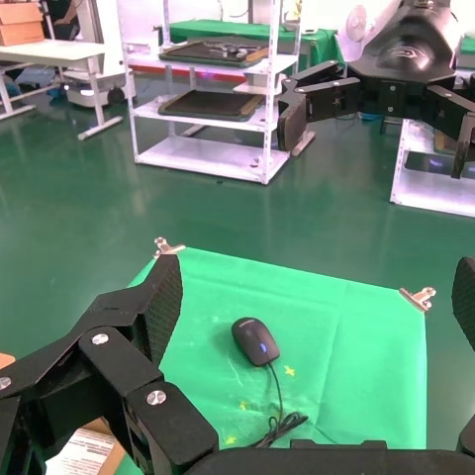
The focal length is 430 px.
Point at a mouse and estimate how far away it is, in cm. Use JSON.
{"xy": [250, 332], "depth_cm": 72.4}
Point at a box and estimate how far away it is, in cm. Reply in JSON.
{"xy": [8, 22], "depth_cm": 276.5}
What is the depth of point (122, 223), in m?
2.125
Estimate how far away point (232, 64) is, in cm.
223.1
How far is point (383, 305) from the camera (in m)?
0.851
